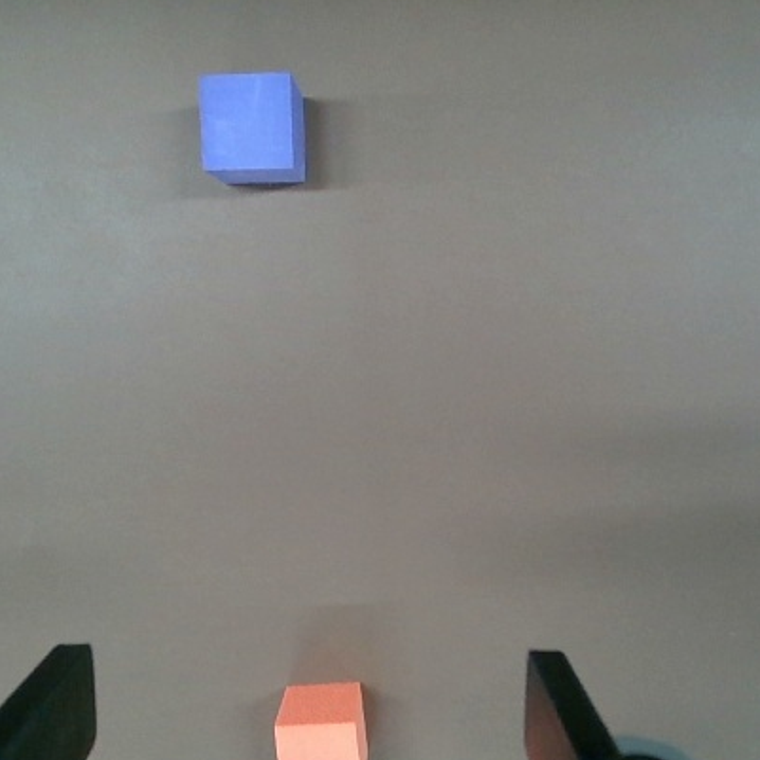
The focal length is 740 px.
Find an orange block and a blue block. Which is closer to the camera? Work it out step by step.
Orange block: pixel (319, 721), depth ~ 53.4 cm
Blue block: pixel (253, 114), depth ~ 46.8 cm
Comparison: 46.8 < 53.4
Closer to the camera: blue block
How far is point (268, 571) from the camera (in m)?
0.572
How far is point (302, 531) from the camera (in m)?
0.566
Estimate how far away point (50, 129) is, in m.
0.532
